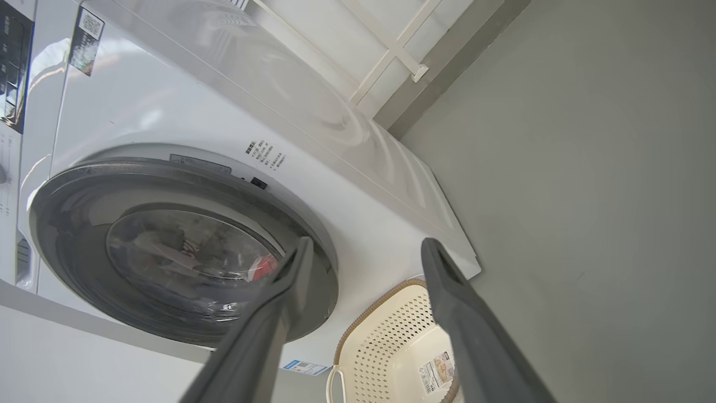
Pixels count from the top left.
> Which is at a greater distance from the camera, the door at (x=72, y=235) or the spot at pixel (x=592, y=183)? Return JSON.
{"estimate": "spot at pixel (x=592, y=183)"}
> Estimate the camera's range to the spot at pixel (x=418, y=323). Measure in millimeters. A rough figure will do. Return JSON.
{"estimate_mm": 583}
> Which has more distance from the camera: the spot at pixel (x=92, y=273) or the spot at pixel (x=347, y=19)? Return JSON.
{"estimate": "spot at pixel (x=347, y=19)"}
